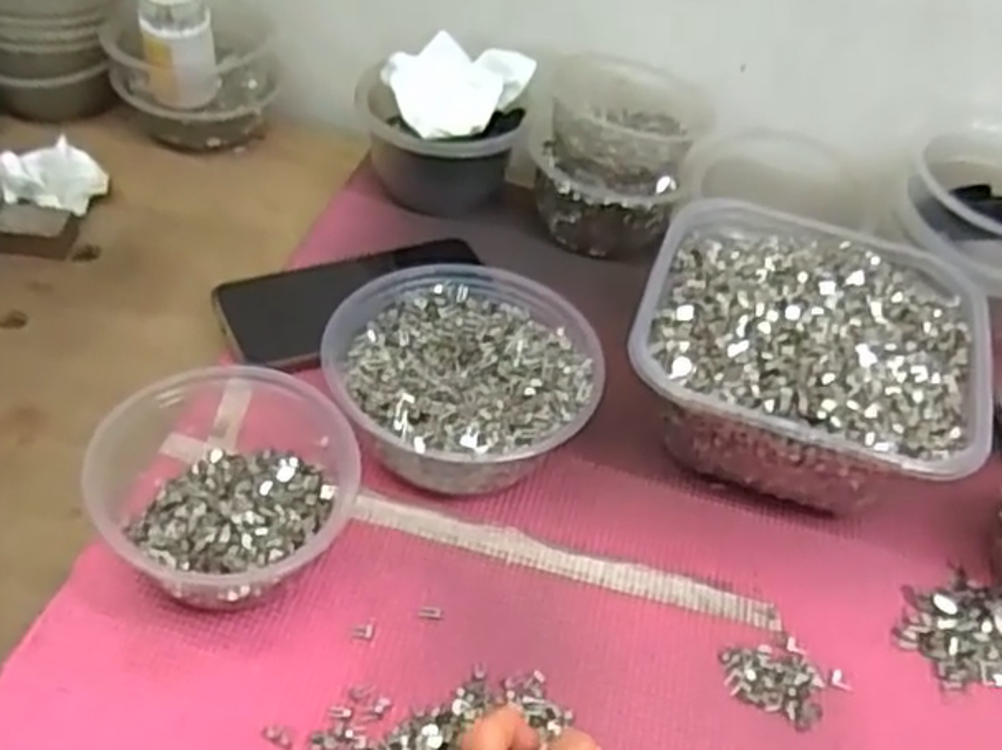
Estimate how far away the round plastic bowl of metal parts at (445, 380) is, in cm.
51.8
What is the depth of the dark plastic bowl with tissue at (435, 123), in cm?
65.6
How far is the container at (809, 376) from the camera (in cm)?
54.0
